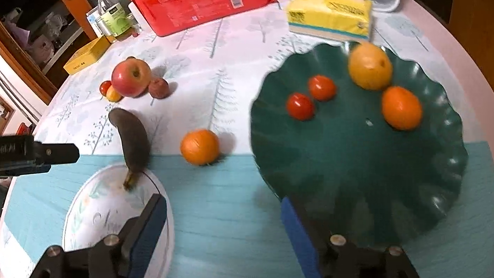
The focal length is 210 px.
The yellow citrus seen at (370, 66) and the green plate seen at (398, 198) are 0.13 m apart.
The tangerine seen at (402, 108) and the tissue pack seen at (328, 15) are 0.19 m apart.
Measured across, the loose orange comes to 0.04 m.
